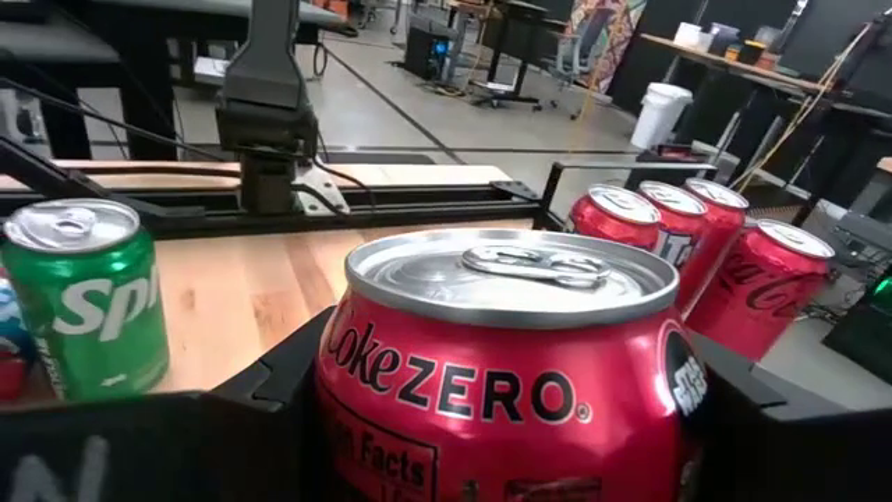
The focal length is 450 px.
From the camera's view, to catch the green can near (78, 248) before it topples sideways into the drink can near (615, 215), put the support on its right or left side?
right
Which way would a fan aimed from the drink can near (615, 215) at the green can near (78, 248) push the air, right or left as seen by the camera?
left
